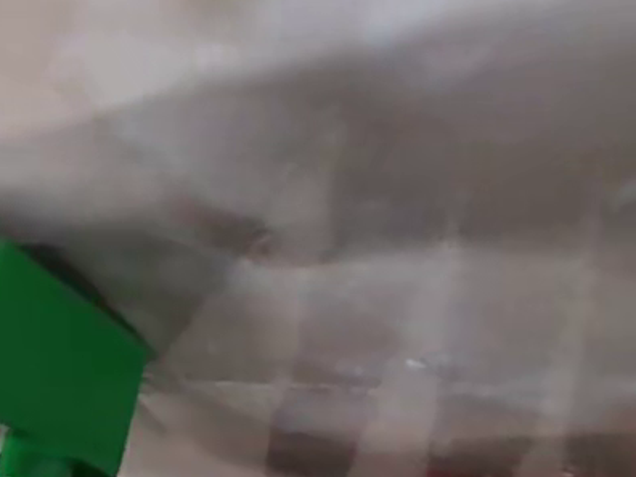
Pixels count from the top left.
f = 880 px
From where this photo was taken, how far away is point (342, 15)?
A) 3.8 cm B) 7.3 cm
B
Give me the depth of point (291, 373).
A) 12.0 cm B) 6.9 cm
A
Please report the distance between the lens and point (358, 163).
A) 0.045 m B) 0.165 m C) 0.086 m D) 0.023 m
C
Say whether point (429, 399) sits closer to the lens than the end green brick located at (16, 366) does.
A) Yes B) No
B
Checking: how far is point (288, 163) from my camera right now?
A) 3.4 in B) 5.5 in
A
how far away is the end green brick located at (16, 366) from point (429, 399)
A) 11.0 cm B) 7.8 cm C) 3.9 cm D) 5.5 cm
D
